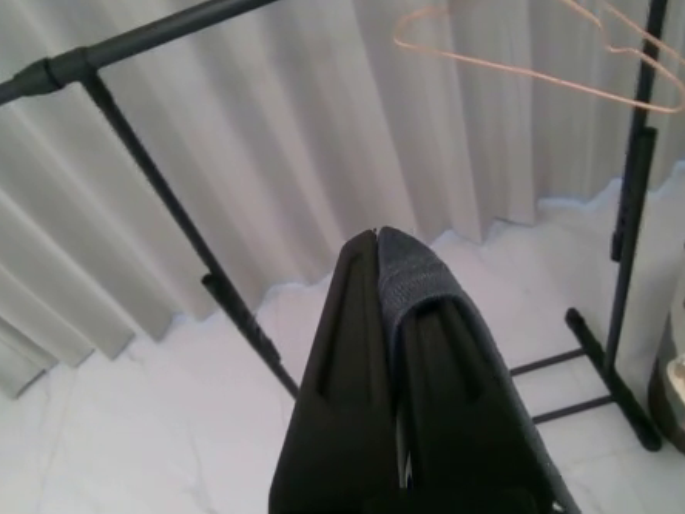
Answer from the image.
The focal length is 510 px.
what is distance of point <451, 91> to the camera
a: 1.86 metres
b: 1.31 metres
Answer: b
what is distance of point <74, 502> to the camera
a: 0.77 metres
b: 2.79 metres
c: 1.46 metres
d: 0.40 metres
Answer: c
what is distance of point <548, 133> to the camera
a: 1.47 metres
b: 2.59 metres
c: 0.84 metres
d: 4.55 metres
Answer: a
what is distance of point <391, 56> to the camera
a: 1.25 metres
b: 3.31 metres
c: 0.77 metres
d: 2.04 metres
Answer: a
